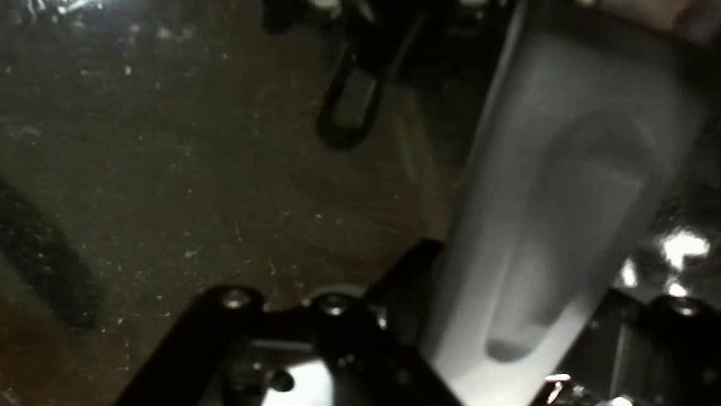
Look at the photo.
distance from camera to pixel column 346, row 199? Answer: 23 cm
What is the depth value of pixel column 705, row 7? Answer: 20 cm
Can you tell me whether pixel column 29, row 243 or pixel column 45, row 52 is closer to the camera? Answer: pixel column 45, row 52
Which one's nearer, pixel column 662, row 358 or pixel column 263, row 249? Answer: pixel column 662, row 358
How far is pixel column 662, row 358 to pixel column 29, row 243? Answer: 21 cm
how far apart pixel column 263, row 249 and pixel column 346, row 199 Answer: 4 cm
